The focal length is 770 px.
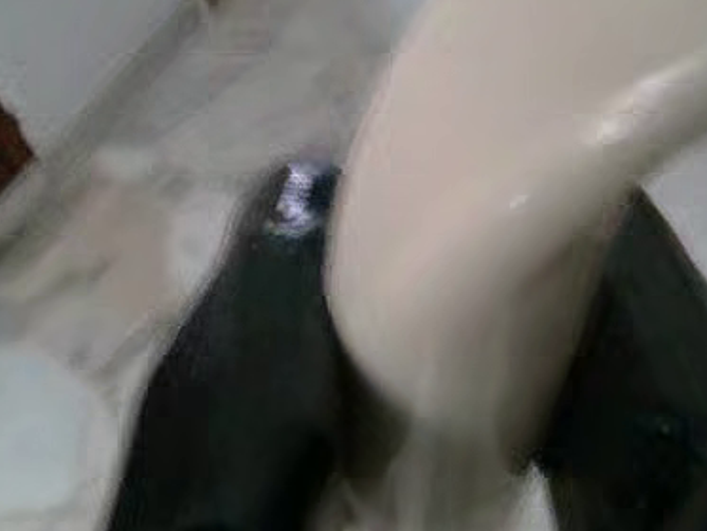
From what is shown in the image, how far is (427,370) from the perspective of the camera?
61mm

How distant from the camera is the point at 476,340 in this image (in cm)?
5.8

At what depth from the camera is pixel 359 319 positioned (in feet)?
0.201

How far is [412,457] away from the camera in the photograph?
69mm

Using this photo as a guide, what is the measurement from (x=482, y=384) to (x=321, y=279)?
15mm

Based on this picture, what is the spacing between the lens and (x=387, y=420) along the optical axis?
0.215 feet

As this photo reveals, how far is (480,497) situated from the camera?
0.078 m

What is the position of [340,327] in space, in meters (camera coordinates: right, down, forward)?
(-0.001, 0.005, 0.062)

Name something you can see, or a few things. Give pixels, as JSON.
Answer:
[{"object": "curved handle", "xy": [558, 129]}]

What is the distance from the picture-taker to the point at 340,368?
6.3 cm

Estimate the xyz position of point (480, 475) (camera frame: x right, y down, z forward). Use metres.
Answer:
(0.012, 0.019, 0.073)

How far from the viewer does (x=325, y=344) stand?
61mm
